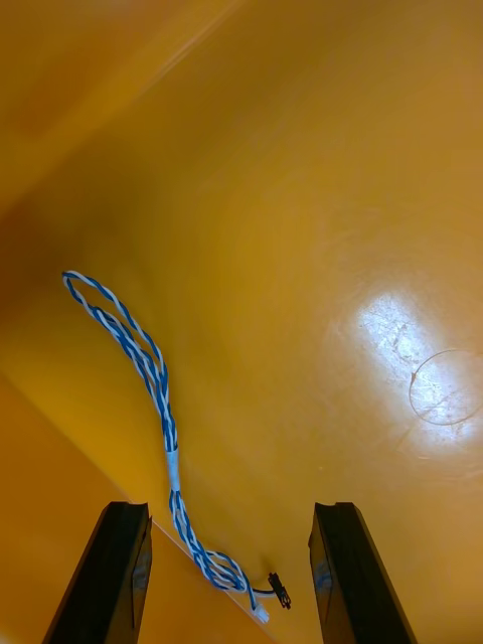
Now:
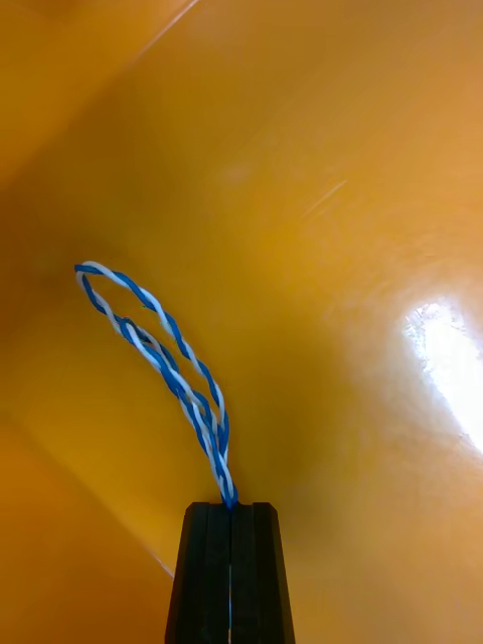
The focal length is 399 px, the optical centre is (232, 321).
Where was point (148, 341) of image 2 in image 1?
[112, 320]
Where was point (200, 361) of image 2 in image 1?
[145, 331]
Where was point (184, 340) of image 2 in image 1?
[133, 318]
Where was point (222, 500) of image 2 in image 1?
[162, 428]
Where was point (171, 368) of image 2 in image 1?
[125, 339]
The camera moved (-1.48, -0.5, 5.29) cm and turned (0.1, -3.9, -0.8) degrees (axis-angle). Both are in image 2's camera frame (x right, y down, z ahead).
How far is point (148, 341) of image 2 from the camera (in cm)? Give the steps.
Match in image 1: (112, 320)
Lens distortion: small
Without the rotation = (112, 320) rotated by (-0.1, 3.9, 0.8) degrees = (141, 319)
Parallax in y = 319 − 341 = -22 px
Pixels from centre = 319 − 321 = -2 px
Depth = (focal length × move down − pixels from centre × move ahead) / parallax = (399 × (-0.5) − (-2) × 5.29) / (-22) = (-199.5 − (-10.58)) / (-22) = -188.92 / (-22) = 8.6 cm
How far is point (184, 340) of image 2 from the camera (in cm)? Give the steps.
Match in image 1: (133, 318)
Lens distortion: small
Without the rotation = (133, 318) rotated by (-0.1, 3.9, 0.8) degrees = (161, 318)
Parallax in x = 161 − 184 = -23 px
Pixels from centre = 161 − 232 = -71 px
Depth = (focal length × move right − pixels from centre × move ahead) / parallax = (399 × (-1.48) − (-71) × 5.29) / (-23) = (-590.52 − (-375.59)) / (-23) = -214.93 / (-23) = 9.3 cm
